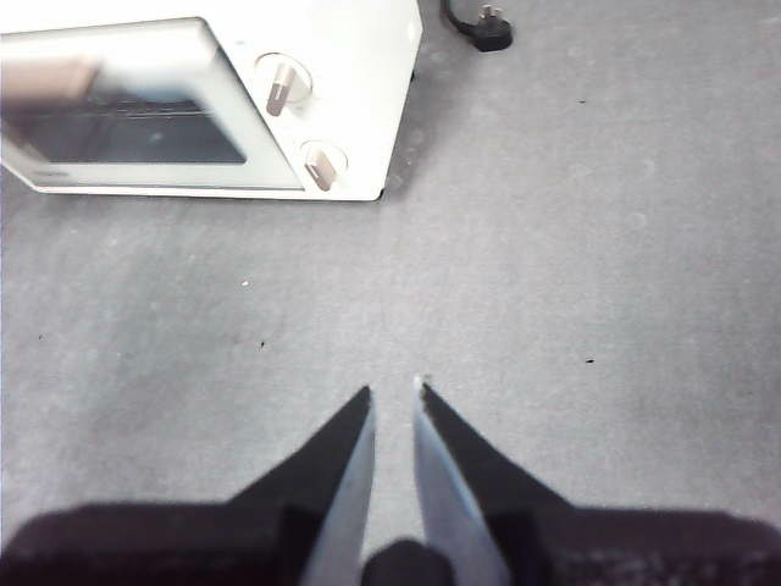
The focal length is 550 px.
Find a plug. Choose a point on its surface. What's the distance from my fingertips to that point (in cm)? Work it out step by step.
Where the fingertips would meet: at (399, 397), depth ~ 13.4 cm
Plug: at (492, 33), depth ~ 53.5 cm
Forward = object depth - fingertip depth = 53.5 - 13.4 = 40.1 cm
Right of the fingertips ~ 8.9 cm
Down from the fingertips ~ -27.5 cm
Straight-line distance = sqrt(forward**2 + right**2 + down**2) = sqrt(40.1**2 + 8.9**2 + (-27.5)**2) = 49.4 cm
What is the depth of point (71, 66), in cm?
34.0
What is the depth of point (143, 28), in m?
0.336
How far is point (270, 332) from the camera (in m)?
0.442
